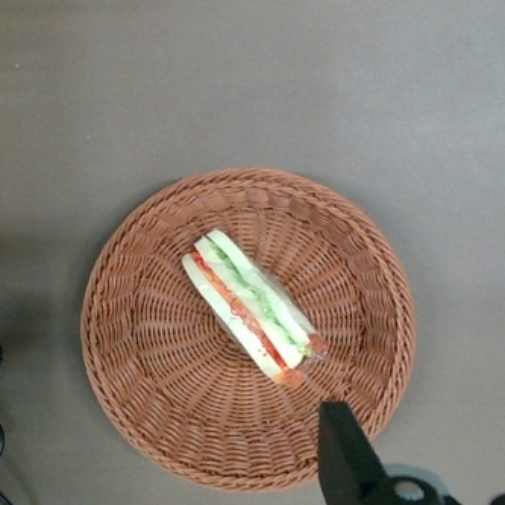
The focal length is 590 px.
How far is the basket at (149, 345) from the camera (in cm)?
52.5
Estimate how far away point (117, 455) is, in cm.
58.9
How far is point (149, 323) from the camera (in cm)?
55.6
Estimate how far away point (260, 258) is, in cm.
53.7
